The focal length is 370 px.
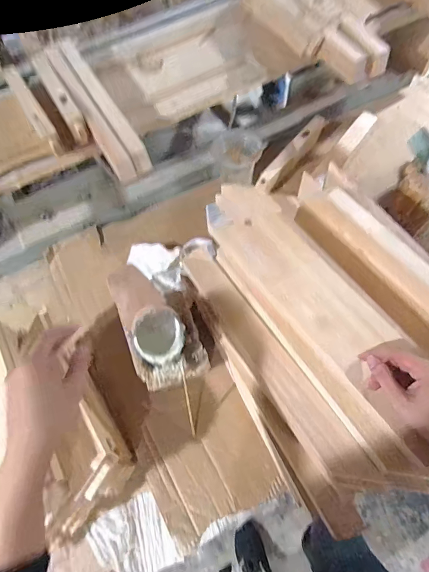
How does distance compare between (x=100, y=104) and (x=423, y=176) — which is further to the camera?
(x=423, y=176)

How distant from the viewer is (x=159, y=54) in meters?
0.82

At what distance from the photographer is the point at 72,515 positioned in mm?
559

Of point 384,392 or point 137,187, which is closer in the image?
point 384,392

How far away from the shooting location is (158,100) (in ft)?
2.55

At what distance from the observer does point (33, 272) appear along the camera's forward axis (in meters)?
0.86

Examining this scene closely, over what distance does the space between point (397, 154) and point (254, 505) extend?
88.4 cm

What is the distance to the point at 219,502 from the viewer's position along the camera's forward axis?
0.65 metres

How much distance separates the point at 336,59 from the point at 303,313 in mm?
537

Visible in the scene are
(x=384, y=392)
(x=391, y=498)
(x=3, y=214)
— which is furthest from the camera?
(x=391, y=498)

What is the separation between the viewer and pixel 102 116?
66.8cm

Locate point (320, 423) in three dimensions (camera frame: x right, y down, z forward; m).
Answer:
(0.148, 0.192, 0.517)

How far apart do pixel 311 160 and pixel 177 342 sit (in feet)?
2.17

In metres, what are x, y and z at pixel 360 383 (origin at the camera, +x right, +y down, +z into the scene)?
(0.188, 0.125, 0.476)

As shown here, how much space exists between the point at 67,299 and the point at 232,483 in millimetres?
510

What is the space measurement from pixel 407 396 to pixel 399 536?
1035mm

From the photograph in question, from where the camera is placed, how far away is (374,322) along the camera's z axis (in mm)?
524

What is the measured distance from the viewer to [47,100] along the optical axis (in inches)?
28.60

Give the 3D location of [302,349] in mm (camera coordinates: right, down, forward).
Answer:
(130, 94, 544)

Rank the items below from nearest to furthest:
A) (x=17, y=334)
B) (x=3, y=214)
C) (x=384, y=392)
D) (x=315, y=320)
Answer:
(x=384, y=392)
(x=315, y=320)
(x=17, y=334)
(x=3, y=214)

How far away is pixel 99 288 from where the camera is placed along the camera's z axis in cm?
84.8

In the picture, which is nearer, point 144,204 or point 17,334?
point 17,334

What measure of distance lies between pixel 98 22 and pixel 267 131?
63.5cm
